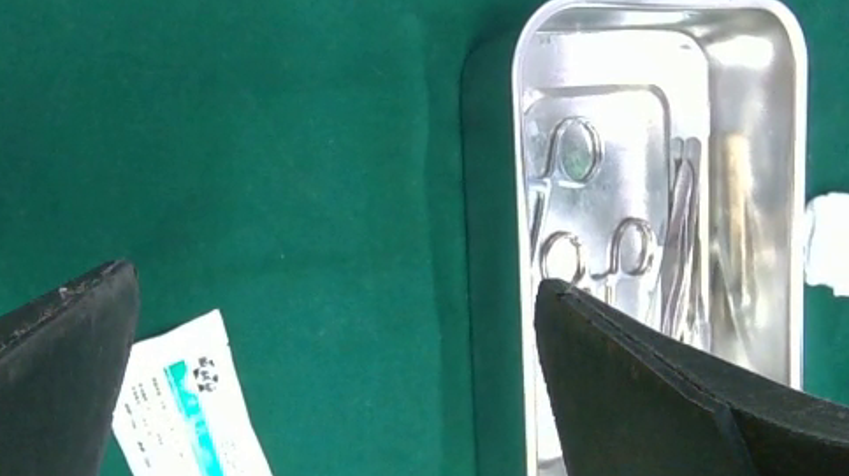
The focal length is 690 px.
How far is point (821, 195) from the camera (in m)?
0.375
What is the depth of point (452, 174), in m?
0.281
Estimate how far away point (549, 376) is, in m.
0.138
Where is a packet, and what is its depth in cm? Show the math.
Location: (199, 469)
Edge pixels: (132, 473), (253, 432)
Size in the image = sqrt((253 - 132)^2 + (473 - 432)^2) = 128 px
Actual size: about 4.4 cm
Depth = focal length * actual size / size in the image = 690 * 4.4 / 128 = 23.7 cm
